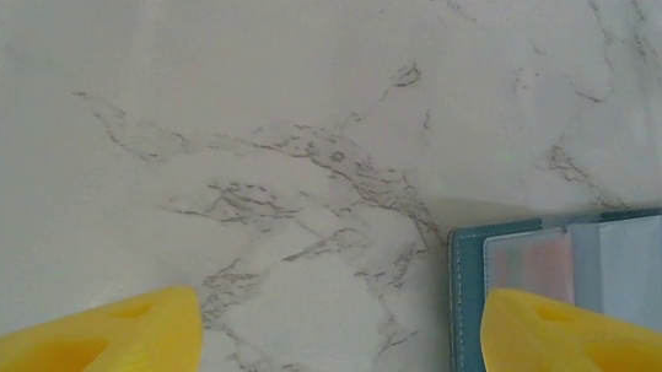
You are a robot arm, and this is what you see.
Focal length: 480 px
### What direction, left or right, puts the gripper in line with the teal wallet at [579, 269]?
Right.

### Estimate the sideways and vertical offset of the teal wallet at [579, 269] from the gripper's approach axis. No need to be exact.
10 cm to the right, 7 cm down.

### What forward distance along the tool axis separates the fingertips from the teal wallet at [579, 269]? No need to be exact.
9 cm.

